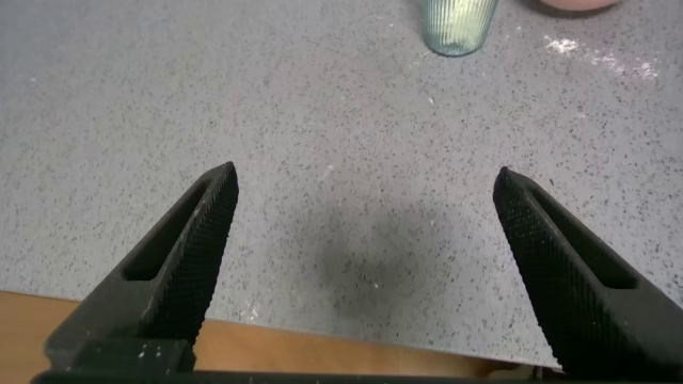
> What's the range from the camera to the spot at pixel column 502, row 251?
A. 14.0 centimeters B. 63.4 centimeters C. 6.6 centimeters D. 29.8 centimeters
D
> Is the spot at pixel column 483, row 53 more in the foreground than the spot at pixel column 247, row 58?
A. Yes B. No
A
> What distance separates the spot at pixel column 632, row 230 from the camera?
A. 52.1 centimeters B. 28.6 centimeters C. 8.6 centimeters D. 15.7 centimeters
B
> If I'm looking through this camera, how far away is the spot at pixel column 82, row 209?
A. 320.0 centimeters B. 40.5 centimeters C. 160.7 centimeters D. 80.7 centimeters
B
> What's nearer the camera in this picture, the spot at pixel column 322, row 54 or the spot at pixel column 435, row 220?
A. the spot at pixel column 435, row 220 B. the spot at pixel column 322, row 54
A
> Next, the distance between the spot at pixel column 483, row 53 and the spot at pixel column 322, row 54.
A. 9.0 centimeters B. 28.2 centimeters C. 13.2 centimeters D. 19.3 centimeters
D
